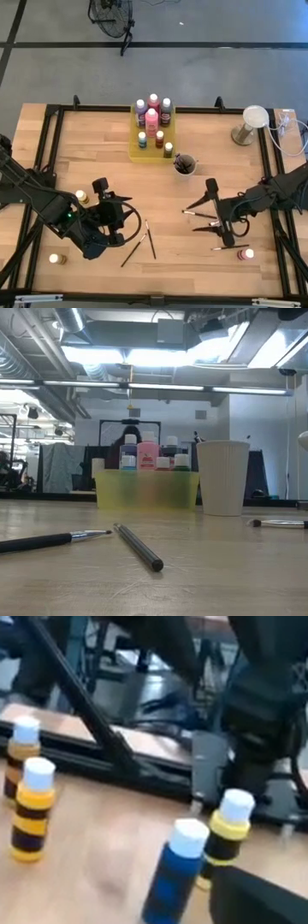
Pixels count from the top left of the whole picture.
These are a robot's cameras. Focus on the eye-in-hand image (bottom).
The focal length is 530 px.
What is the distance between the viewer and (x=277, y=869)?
59.6 cm

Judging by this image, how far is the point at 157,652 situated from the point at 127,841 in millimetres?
334

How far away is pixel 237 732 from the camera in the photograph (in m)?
0.651

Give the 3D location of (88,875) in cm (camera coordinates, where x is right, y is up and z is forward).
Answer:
(-6.2, -10.1, 50.1)

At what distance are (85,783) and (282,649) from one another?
0.262m

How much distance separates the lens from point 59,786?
2.085 ft

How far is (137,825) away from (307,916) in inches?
20.47

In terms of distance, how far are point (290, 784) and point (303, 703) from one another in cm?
13.5

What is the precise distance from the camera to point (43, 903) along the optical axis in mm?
450

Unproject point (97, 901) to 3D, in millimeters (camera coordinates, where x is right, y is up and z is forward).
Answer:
(-51, -118, 472)

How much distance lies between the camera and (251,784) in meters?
0.662

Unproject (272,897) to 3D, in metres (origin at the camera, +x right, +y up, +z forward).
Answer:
(0.019, -0.021, 0.094)

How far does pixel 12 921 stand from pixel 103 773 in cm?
27.9

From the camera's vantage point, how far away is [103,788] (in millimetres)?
661

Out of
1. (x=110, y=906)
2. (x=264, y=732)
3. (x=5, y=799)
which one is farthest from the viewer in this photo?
(x=264, y=732)

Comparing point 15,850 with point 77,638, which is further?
point 77,638

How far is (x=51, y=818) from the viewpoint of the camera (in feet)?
1.870

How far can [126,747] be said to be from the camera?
658 millimetres

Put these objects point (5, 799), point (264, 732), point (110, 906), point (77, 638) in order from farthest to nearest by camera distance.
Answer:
point (77, 638) → point (264, 732) → point (5, 799) → point (110, 906)

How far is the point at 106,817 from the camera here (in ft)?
1.974

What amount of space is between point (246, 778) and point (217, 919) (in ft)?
1.833
